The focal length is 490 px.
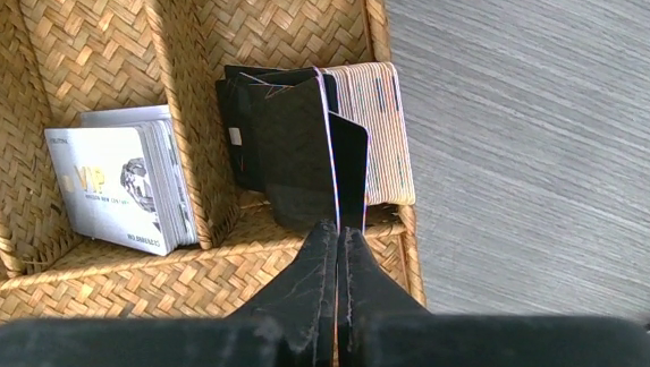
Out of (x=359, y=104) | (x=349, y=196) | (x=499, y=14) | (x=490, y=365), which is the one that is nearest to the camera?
(x=490, y=365)

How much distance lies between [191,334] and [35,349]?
0.010 metres

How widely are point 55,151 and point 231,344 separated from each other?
24.4 cm

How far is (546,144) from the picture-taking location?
25.0cm

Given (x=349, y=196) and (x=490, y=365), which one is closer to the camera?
(x=490, y=365)

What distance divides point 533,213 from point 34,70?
0.872 ft

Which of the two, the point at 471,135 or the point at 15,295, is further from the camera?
the point at 15,295

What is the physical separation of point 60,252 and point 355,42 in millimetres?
175

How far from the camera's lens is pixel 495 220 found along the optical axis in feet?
0.860

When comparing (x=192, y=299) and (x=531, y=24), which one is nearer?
(x=531, y=24)

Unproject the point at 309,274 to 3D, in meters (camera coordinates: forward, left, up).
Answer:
(0.100, 0.003, -0.018)

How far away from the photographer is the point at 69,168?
0.237 metres

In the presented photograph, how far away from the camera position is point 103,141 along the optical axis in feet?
0.687

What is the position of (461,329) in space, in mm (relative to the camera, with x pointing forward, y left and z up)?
(33, -9, -10)

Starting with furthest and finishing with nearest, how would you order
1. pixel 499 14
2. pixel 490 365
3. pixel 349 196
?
pixel 499 14, pixel 349 196, pixel 490 365

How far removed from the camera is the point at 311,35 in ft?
0.787

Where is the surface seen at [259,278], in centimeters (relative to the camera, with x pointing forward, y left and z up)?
(27.4, 3.6, -5.2)

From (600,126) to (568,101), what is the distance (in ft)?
0.073

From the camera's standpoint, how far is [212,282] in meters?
0.276

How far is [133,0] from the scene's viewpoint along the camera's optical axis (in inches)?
9.40

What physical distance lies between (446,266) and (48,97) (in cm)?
22.6

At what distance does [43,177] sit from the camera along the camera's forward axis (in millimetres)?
241

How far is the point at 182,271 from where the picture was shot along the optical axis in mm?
275
